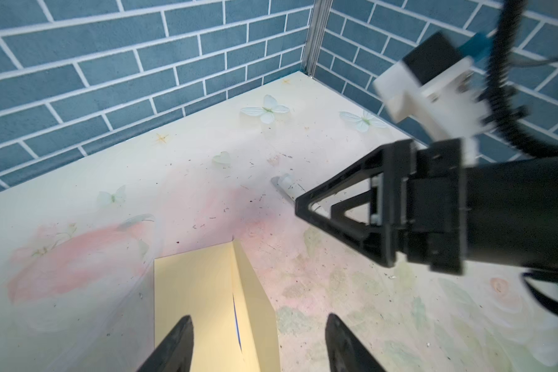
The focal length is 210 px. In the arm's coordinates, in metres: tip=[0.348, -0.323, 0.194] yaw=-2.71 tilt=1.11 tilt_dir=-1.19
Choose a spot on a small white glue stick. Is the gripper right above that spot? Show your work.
Small white glue stick: pixel (286, 187)
Spot straight below the gripper: (241, 352)
Offset right in the image ≈ 0.069 m
Offset up in the image ≈ 0.218 m
Image right, in the arm's axes = (cos(yaw), sin(yaw)) = (cos(-2.71), sin(-2.71)) = (-0.908, -0.418)
Image up, in the arm's axes = (-sin(yaw), cos(yaw)) = (0.418, -0.908)
Move = offset right × image right + offset up × image up = 0.069 × (-0.908, -0.418) + 0.218 × (0.418, -0.908) = (0.028, -0.227) m
Goal = tip + move = (0.348, -0.323) + (0.028, -0.227) = (0.376, -0.550) m
Distance to move = √(0.028² + (-0.227)²) = 0.229 m
Lined up (within 0.02 m)? 0.229 ≥ 0.02, so no
